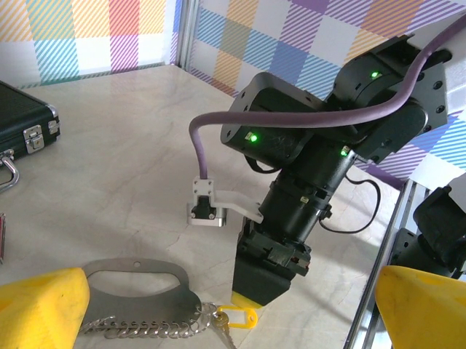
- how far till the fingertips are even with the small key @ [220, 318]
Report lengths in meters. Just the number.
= 0.146
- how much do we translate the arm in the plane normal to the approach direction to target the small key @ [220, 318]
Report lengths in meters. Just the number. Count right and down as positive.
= (-0.009, 0.209)
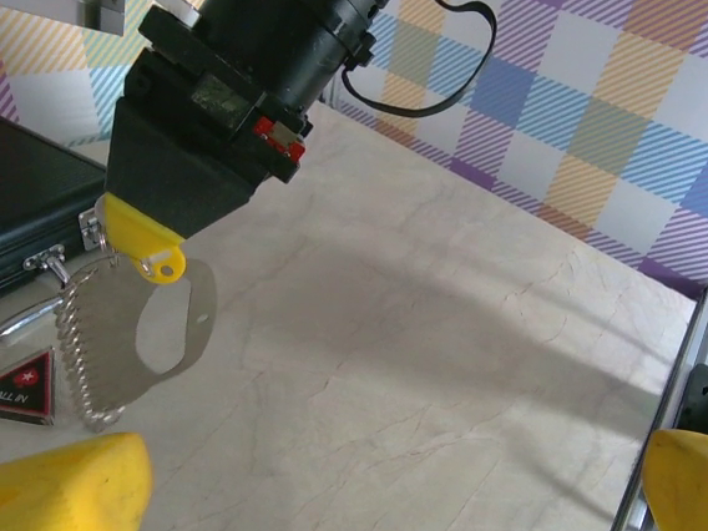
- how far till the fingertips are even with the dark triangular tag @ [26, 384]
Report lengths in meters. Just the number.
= 0.208
